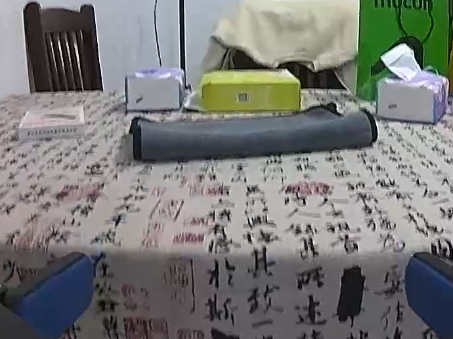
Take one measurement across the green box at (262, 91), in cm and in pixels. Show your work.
Real size: about 17.5 cm
Edge pixels: (196, 91), (300, 91)
Size in pixels = 300 - 196 = 104 px
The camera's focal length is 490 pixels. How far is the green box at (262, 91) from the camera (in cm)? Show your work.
Depth = focal length * real size / size in pixels = 490 * 17.5 / 104 = 82.5 cm
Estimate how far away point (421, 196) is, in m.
0.419
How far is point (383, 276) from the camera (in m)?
0.321
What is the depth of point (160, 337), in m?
0.337
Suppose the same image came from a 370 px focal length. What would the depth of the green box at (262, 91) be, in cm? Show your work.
Depth = focal length * real size / size in pixels = 370 * 17.5 / 104 = 62.3 cm
